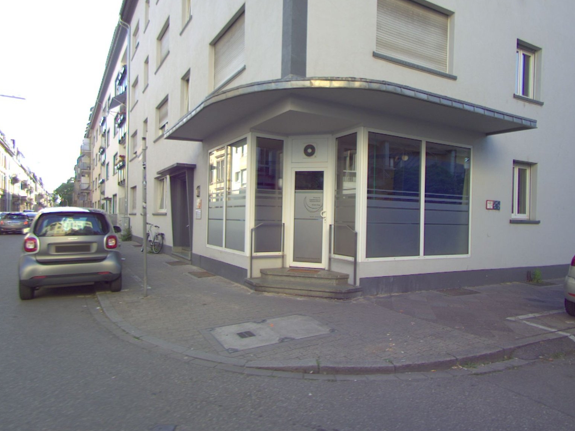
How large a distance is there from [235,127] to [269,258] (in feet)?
8.98

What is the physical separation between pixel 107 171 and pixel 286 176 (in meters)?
26.3

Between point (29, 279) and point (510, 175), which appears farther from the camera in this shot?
point (510, 175)

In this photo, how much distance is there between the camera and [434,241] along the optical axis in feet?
26.5

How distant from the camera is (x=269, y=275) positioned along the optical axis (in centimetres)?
725

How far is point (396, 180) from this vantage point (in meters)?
7.62

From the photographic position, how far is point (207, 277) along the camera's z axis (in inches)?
320

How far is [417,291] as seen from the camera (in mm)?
7445

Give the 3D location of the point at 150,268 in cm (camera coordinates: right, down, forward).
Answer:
(-352, 132, 934)

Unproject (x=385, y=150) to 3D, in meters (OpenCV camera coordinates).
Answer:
(2.66, -1.71, 10.33)

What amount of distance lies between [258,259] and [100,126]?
34806mm

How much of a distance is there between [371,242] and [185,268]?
191 inches

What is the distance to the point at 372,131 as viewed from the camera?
279 inches

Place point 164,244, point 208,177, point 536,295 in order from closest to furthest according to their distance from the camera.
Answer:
point 536,295 < point 208,177 < point 164,244

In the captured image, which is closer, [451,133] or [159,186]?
[451,133]

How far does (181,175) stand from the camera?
1180 cm

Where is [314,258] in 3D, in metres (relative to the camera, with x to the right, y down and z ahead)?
(0.55, 0.85, 7.74)

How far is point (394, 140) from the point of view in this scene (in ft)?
29.0

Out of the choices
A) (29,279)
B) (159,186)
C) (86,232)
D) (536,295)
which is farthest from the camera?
(159,186)

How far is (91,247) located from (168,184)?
5.83 m

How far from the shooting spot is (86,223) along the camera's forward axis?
6380mm

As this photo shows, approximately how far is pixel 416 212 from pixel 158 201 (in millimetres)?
10854

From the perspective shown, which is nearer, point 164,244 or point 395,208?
point 395,208
